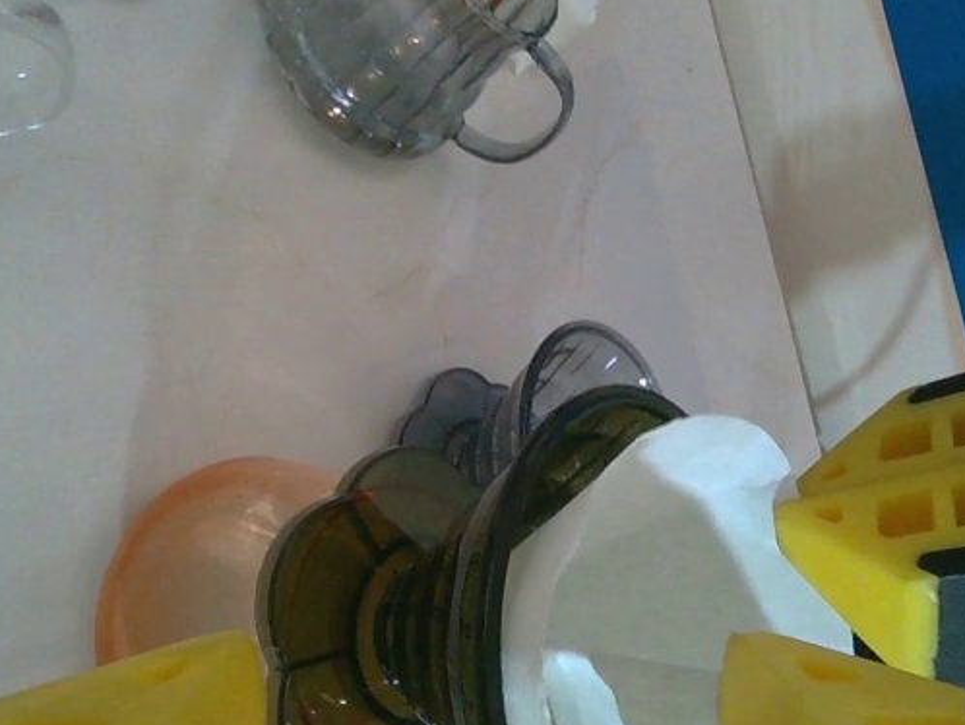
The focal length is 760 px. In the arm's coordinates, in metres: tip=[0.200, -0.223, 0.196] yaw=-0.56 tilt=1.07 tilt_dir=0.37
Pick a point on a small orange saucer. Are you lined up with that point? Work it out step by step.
Small orange saucer: pixel (181, 543)
Spot straight below the gripper: (13, 657)
Gap right in the picture: about 0.041 m
Gap up in the picture: about 0.034 m
Picture right, in the arm's axes = (cos(yaw), sin(yaw)) = (cos(-0.56), sin(-0.56)) = (0.847, -0.531)
Picture up, in the arm's axes = (-sin(yaw), cos(yaw)) = (0.531, 0.847)
Move = gap right * picture right + gap up * picture up = 0.041 * (0.847, -0.531) + 0.034 * (0.531, 0.847) = (0.053, 0.007) m
Goal = tip + move = (0.200, -0.223) + (0.053, 0.007) = (0.253, -0.216) m
Length of the move = sqrt(0.053^2 + 0.007^2) = 0.053 m
Lined up (within 0.02 m)? 0.053 >= 0.02, so no
